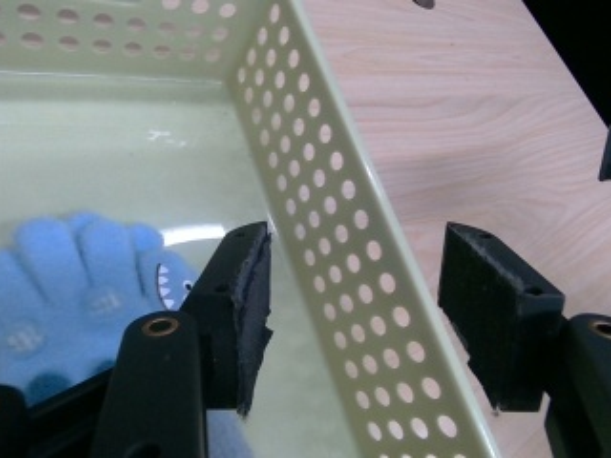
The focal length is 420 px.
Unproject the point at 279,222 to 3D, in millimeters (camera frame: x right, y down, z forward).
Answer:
(-15, -4, 240)

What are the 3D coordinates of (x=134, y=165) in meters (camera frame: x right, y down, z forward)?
(-0.090, -0.034, 0.223)

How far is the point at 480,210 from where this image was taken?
34.0cm

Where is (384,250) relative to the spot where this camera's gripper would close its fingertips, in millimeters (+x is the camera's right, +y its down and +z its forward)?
(20, 2, 62)

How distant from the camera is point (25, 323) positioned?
0.507 ft

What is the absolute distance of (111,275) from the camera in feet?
0.58

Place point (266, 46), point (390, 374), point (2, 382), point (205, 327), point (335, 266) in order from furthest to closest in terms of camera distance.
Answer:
point (266, 46), point (335, 266), point (390, 374), point (2, 382), point (205, 327)

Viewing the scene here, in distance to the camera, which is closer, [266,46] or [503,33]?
[266,46]

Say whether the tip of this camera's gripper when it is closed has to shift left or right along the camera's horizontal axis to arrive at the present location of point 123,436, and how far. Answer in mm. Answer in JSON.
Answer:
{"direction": "left", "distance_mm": 35}

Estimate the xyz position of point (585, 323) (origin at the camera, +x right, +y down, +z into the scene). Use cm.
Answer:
(4.5, 1.5, 6.5)

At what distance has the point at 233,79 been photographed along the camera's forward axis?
0.26 meters

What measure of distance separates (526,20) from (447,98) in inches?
11.66

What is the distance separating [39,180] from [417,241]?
22.8 cm

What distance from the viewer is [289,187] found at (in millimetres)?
227

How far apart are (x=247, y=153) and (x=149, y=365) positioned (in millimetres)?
208

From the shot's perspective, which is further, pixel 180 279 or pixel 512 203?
pixel 512 203

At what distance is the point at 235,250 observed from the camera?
0.288 ft

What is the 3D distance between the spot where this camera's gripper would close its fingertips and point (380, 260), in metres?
0.07

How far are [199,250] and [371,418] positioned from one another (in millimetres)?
120

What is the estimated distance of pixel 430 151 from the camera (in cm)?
34.2

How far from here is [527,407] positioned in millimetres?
74

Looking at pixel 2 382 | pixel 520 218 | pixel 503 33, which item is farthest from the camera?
pixel 503 33

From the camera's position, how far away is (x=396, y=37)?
391mm

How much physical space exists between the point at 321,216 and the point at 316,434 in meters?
0.11

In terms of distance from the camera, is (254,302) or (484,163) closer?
(254,302)

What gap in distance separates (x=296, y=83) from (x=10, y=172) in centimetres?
14.1

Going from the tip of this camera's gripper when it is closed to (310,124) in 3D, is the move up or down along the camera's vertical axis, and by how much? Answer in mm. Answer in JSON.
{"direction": "up", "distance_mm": 59}
